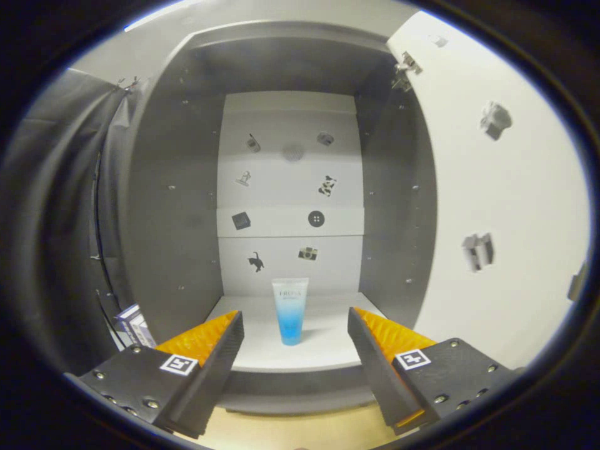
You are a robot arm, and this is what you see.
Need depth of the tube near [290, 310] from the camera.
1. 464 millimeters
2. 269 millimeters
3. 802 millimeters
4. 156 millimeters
2
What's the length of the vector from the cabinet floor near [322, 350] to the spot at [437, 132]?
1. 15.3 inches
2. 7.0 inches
1
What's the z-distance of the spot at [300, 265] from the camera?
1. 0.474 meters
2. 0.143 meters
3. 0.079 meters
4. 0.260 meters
1
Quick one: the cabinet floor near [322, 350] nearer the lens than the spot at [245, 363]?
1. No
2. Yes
1
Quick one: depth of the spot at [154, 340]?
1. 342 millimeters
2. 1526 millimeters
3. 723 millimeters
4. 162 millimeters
4
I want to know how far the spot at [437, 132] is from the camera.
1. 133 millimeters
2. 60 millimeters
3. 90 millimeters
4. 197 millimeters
4
